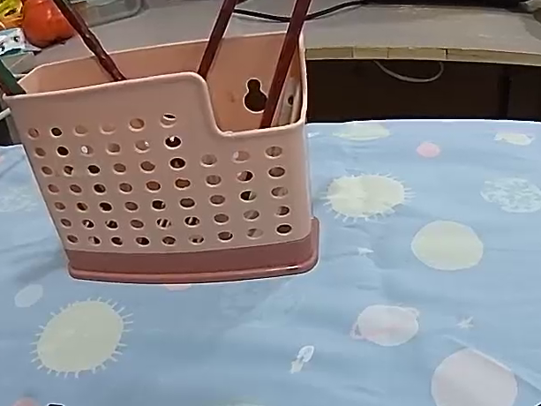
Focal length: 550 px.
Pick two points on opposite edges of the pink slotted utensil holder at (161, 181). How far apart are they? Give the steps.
True size ≈ 16.0 cm
Edges: (151, 46), (174, 283)
Size in the image = √((174 - 151)² + (283 - 46)²) = 238 px
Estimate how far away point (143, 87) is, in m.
0.279
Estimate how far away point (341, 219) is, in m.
0.405
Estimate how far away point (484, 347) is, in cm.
30.1
